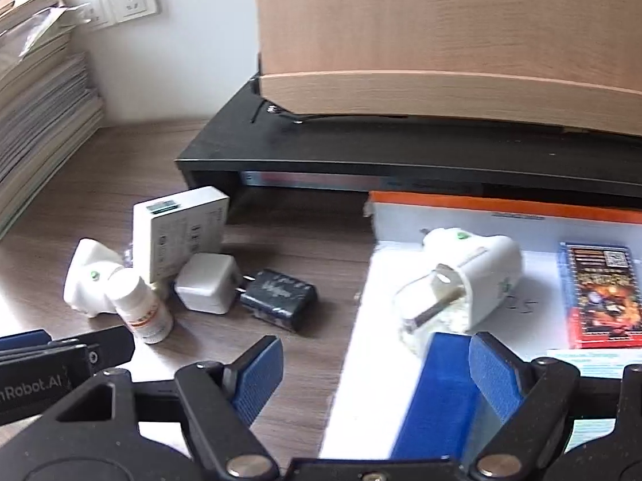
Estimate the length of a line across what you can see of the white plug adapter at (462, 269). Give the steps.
Actual size ~ 8.7 cm
Edge pixels: (399, 328), (500, 235)
Apparent size = sqrt((500 - 399)**2 + (328 - 235)**2) = 137 px
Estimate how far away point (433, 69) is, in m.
0.31
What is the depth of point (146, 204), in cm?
27.9
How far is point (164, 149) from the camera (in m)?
0.51
